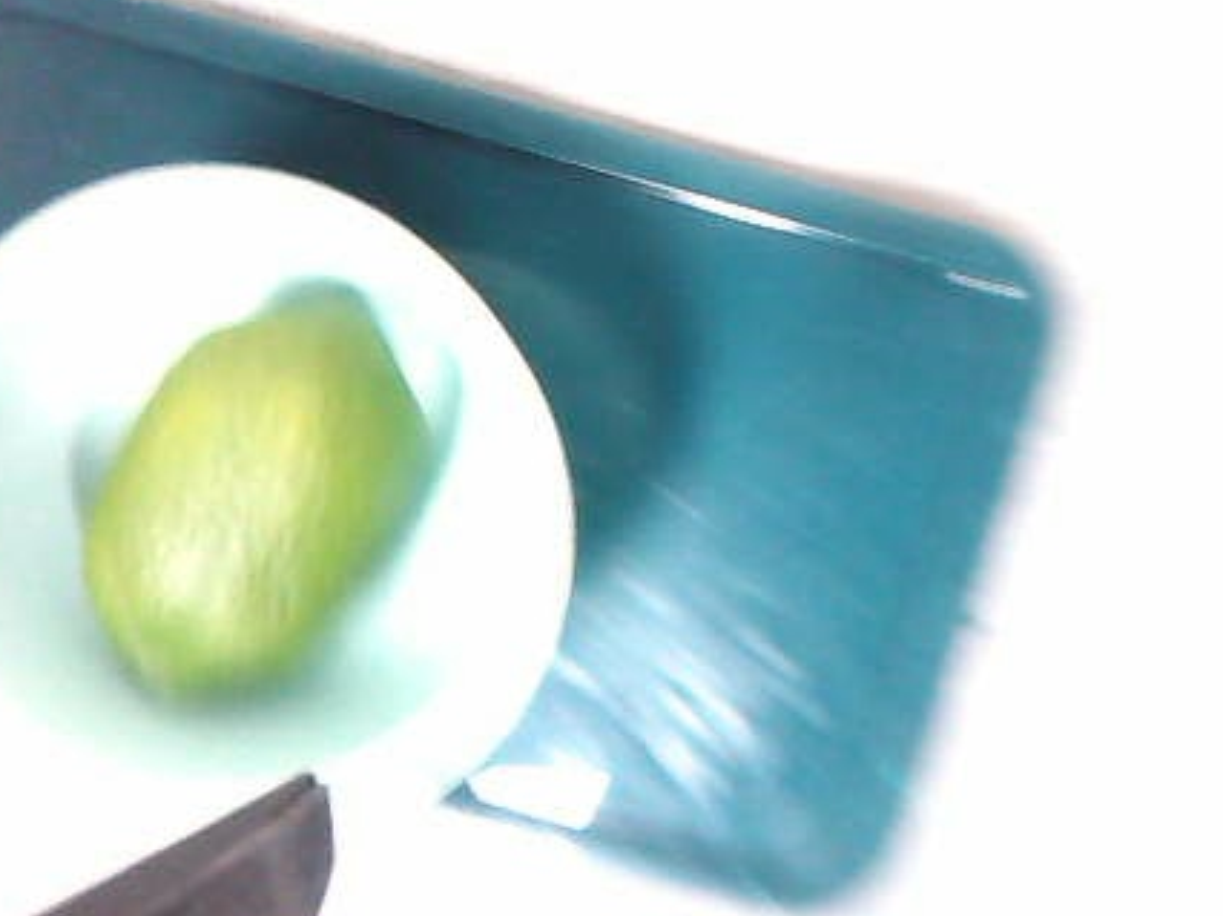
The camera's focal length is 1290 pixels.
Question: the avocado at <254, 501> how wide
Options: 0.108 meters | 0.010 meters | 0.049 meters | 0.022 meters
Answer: 0.049 meters

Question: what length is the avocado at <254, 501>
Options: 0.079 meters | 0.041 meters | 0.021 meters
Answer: 0.079 meters

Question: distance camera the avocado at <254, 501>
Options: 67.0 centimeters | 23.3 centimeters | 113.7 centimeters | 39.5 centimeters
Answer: 23.3 centimeters

